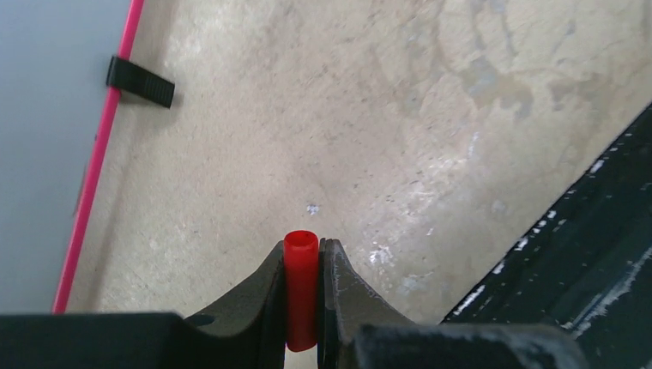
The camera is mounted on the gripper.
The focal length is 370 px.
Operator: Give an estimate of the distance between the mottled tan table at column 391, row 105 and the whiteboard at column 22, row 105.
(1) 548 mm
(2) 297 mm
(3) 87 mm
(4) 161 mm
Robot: 4
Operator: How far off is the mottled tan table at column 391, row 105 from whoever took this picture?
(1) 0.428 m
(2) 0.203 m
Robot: 2
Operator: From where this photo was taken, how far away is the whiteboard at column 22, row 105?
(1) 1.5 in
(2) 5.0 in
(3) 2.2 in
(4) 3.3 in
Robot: 2
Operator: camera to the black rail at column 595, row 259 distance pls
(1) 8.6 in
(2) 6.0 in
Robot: 1
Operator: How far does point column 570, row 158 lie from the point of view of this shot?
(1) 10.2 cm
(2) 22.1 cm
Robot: 2
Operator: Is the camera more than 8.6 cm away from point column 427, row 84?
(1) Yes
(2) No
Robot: 1
